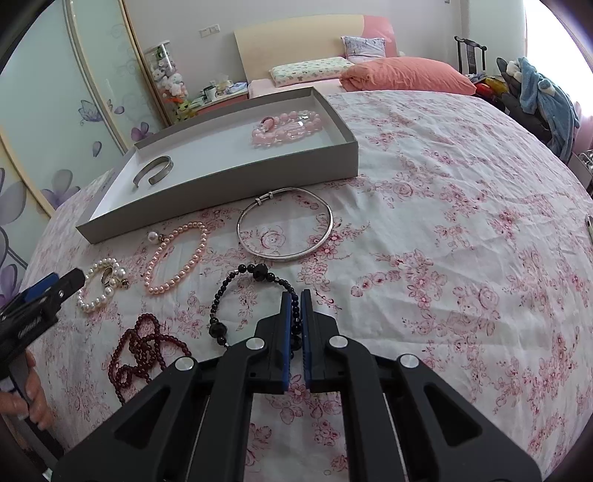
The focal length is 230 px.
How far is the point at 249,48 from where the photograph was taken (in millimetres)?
1430

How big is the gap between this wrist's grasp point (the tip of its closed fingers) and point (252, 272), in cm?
3.7

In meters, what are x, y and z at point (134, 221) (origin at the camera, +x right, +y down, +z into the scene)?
(-0.165, -0.020, 0.191)

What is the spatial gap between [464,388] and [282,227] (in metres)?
0.162

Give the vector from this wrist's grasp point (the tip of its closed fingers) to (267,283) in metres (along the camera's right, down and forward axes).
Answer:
(-0.019, -0.010, 0.012)

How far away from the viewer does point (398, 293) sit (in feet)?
0.399

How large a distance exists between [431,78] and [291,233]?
49.29 inches

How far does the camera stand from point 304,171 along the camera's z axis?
178mm

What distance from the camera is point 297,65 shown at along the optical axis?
148.2 cm

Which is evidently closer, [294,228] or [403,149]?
[294,228]

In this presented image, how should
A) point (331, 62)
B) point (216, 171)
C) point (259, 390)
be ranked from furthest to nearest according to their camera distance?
point (331, 62), point (216, 171), point (259, 390)

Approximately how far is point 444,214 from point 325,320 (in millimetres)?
130

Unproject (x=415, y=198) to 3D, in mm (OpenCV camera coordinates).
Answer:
(96, -34, 165)

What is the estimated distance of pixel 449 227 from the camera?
0.141 metres

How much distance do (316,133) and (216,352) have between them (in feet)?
0.796

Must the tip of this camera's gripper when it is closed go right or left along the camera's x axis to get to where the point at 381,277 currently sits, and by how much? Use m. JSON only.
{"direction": "right", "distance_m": 0.051}

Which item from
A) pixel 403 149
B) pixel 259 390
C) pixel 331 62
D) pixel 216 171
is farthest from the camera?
pixel 331 62

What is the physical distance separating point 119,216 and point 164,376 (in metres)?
0.200

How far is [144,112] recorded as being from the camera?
4.609ft

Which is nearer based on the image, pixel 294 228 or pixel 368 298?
pixel 368 298

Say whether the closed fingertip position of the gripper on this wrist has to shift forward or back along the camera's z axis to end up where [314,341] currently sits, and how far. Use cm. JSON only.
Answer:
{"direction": "back", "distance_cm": 5.3}

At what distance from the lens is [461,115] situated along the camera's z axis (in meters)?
0.262

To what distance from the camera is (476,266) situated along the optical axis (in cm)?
11.9

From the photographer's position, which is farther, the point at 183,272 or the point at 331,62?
the point at 331,62

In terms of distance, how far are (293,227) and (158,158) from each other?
26.2cm

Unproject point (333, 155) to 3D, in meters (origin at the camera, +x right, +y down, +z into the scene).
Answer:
(0.029, -0.066, 0.168)

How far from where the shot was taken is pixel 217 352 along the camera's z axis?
0.117 meters
